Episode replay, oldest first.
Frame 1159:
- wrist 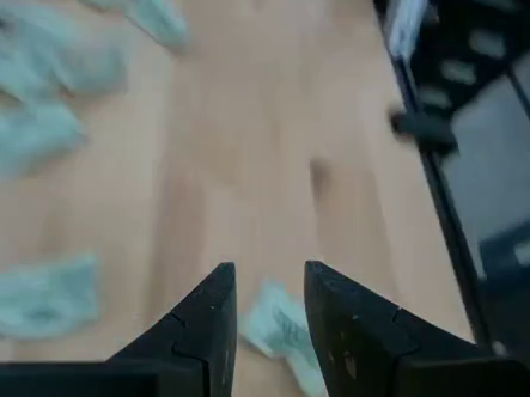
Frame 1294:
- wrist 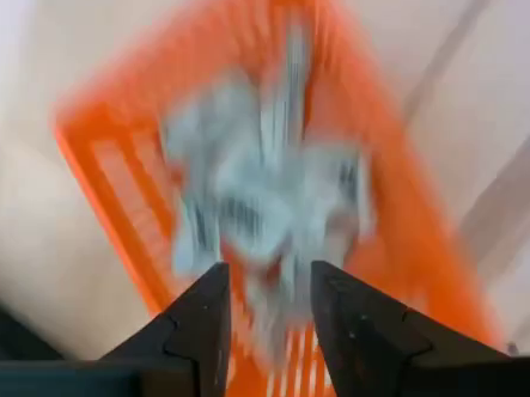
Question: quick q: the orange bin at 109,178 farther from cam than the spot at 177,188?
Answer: No

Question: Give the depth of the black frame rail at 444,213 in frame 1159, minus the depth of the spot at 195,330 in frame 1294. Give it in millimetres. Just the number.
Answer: 200

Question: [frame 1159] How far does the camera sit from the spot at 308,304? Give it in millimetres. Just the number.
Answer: 103

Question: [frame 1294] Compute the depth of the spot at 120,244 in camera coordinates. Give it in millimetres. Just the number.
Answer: 155

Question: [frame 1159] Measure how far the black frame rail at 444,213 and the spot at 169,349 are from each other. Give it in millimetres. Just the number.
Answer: 246

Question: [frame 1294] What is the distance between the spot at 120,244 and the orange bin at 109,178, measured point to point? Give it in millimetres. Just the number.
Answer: 29

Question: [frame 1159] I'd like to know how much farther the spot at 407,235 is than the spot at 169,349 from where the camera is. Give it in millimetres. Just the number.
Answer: 187

